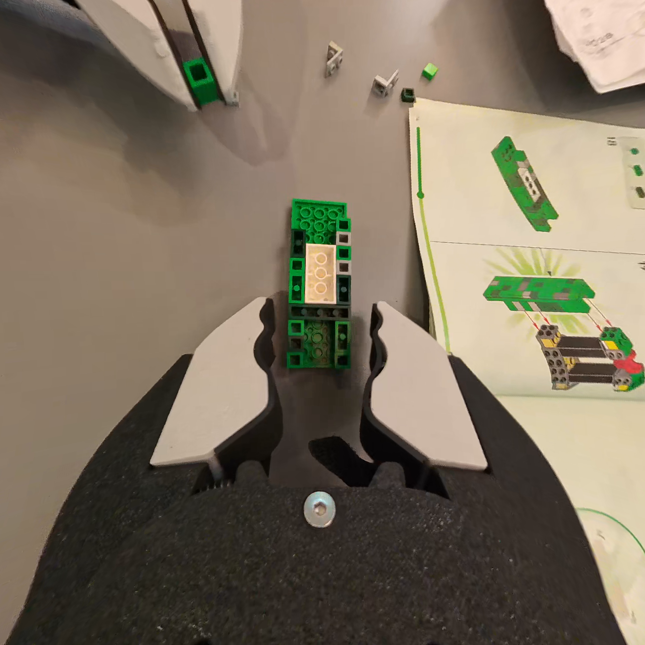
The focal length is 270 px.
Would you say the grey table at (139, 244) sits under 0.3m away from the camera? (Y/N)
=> Y.
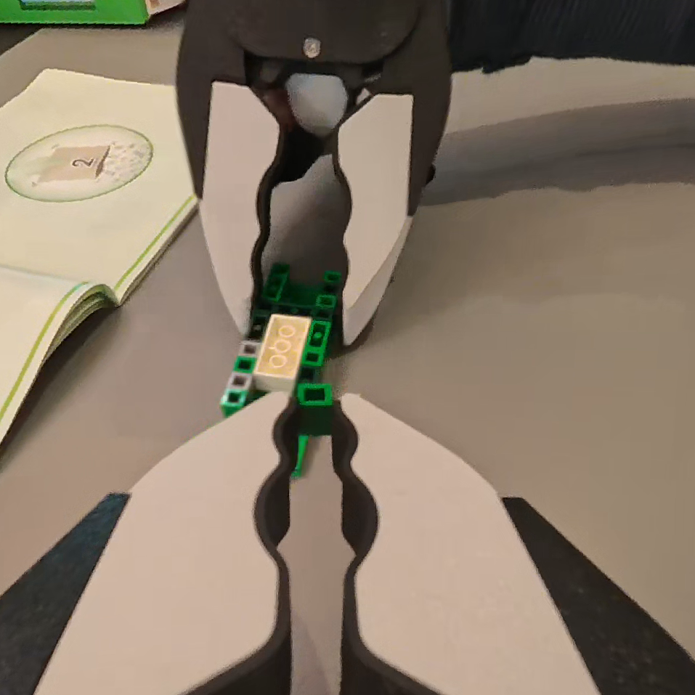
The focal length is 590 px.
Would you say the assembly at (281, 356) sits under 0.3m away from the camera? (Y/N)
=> Y.
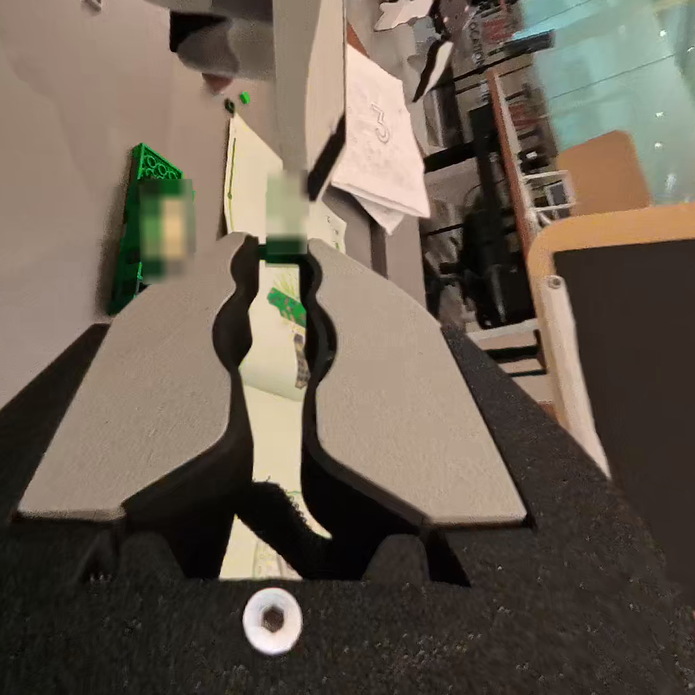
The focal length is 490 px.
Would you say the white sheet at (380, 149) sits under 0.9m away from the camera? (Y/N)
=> Y.
